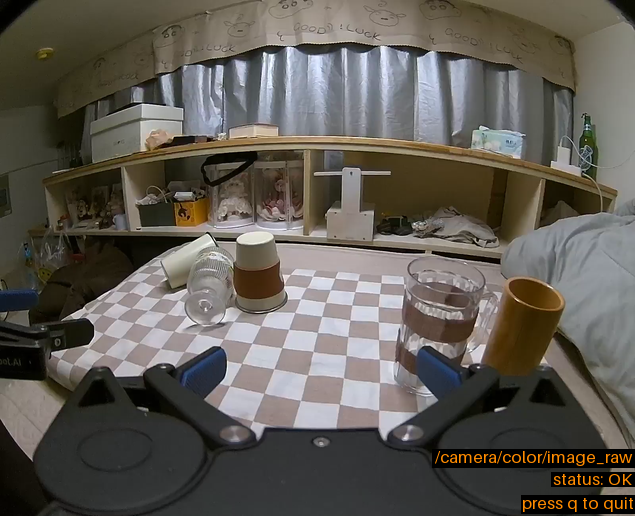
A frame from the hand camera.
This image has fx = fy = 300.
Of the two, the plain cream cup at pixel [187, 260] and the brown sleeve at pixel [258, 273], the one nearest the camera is the brown sleeve.
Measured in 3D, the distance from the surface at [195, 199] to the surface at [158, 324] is 67.6 centimeters.
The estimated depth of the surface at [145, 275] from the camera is 52.1 centimeters.
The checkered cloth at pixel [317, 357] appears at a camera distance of 34.2 centimeters.
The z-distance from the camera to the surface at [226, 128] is 108.9 centimeters.
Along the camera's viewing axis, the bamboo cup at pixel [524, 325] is 22.5 centimeters out.
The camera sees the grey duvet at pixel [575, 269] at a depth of 44.2 centimeters.
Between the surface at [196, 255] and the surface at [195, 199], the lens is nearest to the surface at [196, 255].
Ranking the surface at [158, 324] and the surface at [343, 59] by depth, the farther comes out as the surface at [343, 59].
